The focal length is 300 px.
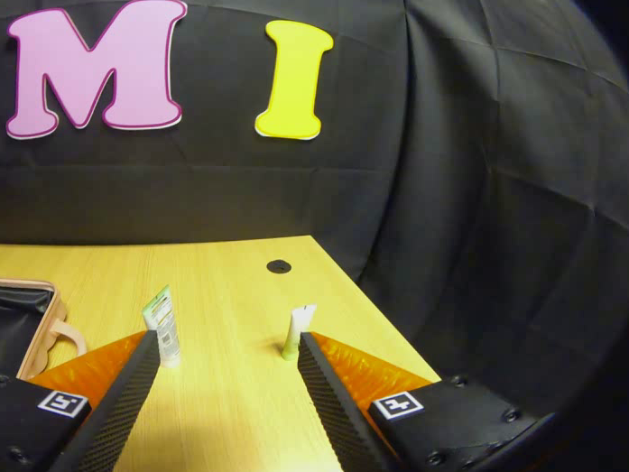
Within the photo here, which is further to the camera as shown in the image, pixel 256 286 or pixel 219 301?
pixel 256 286

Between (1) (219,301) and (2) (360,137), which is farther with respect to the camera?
(2) (360,137)

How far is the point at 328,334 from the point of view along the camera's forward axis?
1.562 feet

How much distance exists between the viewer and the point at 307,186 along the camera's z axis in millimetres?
721

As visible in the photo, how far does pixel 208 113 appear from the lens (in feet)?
1.617

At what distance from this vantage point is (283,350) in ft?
1.330

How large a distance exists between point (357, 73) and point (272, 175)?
1.195ft

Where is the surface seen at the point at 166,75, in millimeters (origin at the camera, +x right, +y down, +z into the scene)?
(-251, -338, 404)

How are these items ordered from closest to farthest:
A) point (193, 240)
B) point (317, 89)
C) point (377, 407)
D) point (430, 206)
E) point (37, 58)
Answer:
point (377, 407), point (37, 58), point (317, 89), point (193, 240), point (430, 206)

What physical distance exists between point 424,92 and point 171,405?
0.970 metres

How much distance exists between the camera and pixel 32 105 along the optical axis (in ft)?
0.933

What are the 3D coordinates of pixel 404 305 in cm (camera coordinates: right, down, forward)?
(31.5, 26.0, 92.4)

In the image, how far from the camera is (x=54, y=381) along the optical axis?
0.064 metres

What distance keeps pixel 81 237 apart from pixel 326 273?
1.917ft

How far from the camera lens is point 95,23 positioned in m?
0.265

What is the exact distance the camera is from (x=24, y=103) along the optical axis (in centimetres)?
27.1

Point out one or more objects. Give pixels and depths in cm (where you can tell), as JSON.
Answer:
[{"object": "green-and-white tube", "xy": [161, 323], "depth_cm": 29.5}, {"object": "smaller pale tube", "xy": [296, 330]}]

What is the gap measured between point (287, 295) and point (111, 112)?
1.739ft
